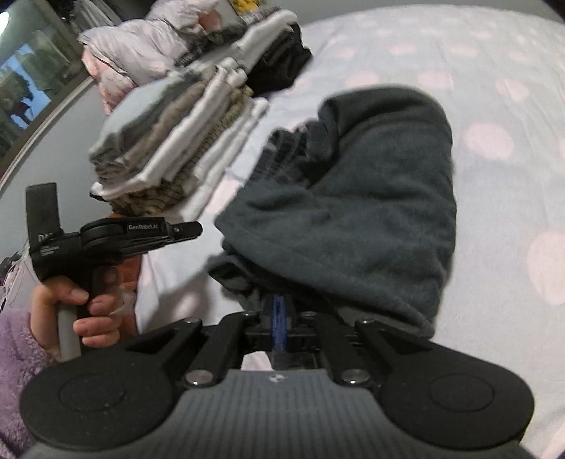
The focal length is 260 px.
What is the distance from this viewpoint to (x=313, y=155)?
26.9 centimetres

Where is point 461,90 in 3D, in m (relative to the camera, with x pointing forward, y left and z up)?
(0.307, -0.307, 0.244)

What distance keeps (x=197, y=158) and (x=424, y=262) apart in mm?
374

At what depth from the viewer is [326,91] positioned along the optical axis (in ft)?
1.539

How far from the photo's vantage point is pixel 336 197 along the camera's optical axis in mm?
257

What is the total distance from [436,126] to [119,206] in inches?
21.69

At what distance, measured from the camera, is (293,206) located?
0.258 metres

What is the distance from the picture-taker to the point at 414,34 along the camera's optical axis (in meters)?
0.489

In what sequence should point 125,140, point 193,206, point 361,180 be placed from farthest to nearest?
point 193,206 > point 125,140 > point 361,180

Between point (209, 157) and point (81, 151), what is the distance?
121.6cm

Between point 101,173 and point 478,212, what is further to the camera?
point 101,173

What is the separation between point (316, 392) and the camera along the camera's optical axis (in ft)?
0.177

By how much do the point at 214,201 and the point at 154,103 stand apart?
0.193 metres

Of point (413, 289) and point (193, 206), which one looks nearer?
point (413, 289)

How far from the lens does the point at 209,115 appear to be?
0.421m

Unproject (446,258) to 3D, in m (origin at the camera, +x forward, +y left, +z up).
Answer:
(0.183, -0.137, -0.018)

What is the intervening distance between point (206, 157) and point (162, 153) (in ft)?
0.286

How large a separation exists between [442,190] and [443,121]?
8.6cm

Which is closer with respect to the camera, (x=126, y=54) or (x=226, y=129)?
(x=226, y=129)

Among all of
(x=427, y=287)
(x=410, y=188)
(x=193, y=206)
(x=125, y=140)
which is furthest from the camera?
(x=193, y=206)

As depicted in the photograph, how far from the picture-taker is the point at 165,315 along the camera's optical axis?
1.087 feet

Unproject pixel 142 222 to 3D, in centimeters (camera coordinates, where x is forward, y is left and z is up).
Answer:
(21.3, 12.1, 1.2)

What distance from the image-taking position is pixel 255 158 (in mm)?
441
